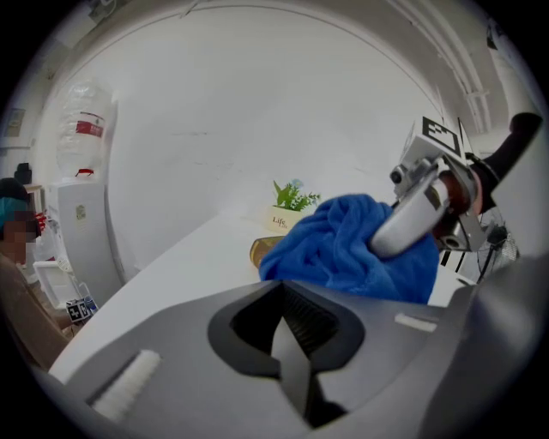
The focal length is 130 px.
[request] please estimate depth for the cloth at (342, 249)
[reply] 8.6 cm
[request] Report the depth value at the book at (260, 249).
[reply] 18.6 cm
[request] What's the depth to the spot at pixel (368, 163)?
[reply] 51.8 cm
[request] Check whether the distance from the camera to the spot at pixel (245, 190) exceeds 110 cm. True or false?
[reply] false
